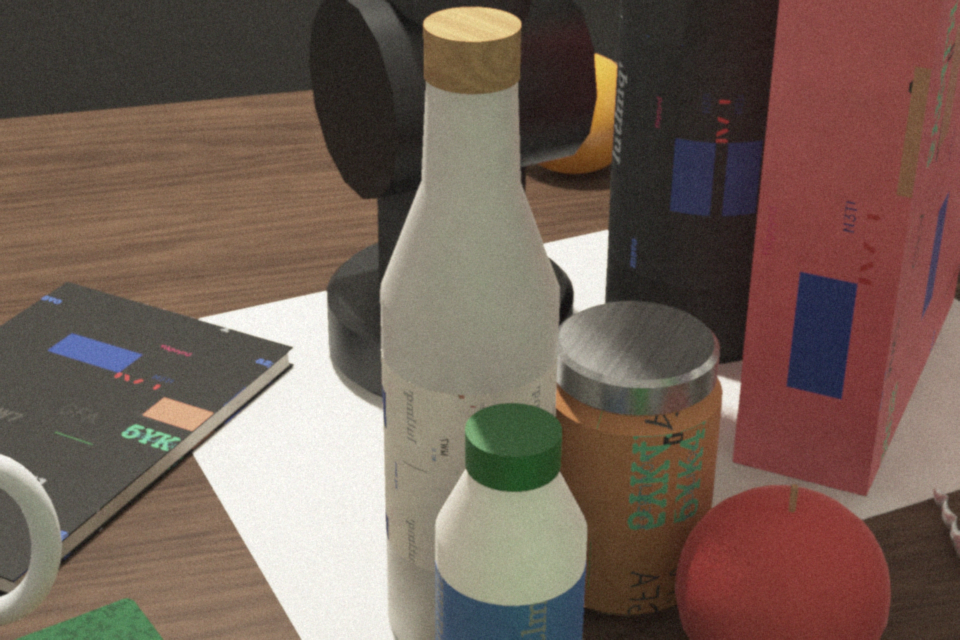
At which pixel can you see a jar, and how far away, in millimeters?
(637, 444), 591 millimeters

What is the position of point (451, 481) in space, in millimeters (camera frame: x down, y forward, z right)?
(54, 573, -10)

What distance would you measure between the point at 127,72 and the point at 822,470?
2.901 meters

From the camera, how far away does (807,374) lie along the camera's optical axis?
0.688 m

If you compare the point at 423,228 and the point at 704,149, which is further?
the point at 704,149

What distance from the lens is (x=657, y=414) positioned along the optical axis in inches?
23.17

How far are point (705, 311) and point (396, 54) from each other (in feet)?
0.646

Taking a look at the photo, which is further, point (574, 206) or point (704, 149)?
point (574, 206)

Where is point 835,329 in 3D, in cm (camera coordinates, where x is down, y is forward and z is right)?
(0.4, 67.3, 14.1)

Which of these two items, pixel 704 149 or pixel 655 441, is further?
pixel 704 149

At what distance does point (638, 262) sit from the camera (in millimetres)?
782

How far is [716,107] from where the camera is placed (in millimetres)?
728

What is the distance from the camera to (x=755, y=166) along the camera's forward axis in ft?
2.445

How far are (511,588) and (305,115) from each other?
0.568 meters

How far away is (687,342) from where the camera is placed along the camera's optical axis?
60.5 cm

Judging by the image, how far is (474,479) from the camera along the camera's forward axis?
0.524 meters

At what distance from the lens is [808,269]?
66.6 centimetres
